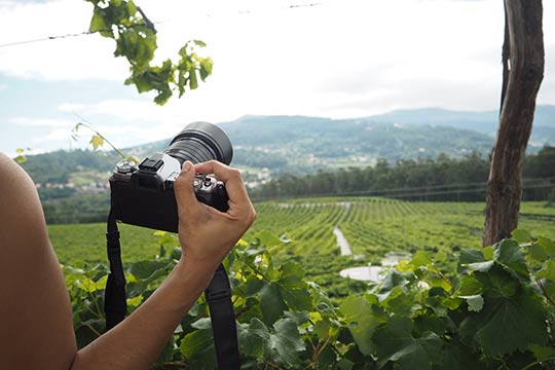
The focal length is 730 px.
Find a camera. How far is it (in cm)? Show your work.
Pixel: (161, 174)
Endpoints: (115, 215), (228, 140)
Size in pixels = sqrt((228 - 115)**2 + (215 - 140)**2) = 136 px
Actual size ~ 14.0 cm
Distance = focal length * actual size / size in pixels = 730 * 14.0 / 136 = 75.1 cm
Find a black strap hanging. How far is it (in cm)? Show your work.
Pixel: (114, 278)
Endpoints: (112, 209), (115, 325)
Size in pixels = sqrt((115 - 112)**2 + (325 - 209)**2) = 116 px
Actual size ~ 12.6 cm
Distance = focal length * actual size / size in pixels = 730 * 12.6 / 116 = 79.3 cm
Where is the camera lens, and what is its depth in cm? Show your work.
Pixel: (200, 144)
Endpoints: (170, 144), (230, 145)
Size in pixels = sqrt((230 - 170)**2 + (145 - 144)**2) = 60 px
Actual size ~ 7.0 cm
Distance = focal length * actual size / size in pixels = 730 * 7.0 / 60 = 85.2 cm
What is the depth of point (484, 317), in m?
0.84
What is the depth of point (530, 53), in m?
1.15
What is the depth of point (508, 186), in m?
1.18
